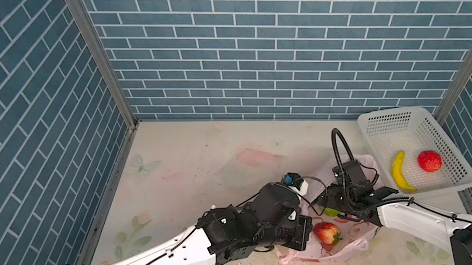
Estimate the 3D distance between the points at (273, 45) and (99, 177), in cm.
71.8
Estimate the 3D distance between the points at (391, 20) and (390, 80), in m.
0.230
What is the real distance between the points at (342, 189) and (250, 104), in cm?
61.4
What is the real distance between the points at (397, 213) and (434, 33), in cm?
67.5
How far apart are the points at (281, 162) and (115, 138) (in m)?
0.617
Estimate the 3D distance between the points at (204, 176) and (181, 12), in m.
0.514
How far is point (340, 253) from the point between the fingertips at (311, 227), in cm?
9.0
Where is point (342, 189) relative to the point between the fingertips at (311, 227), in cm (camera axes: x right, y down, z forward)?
7.2, -8.3, 0.9
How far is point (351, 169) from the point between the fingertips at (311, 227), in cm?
15.8
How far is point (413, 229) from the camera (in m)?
0.590
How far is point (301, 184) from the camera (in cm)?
66.9
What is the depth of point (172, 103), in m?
1.220
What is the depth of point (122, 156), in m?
1.192
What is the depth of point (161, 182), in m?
1.073
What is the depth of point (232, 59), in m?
1.070
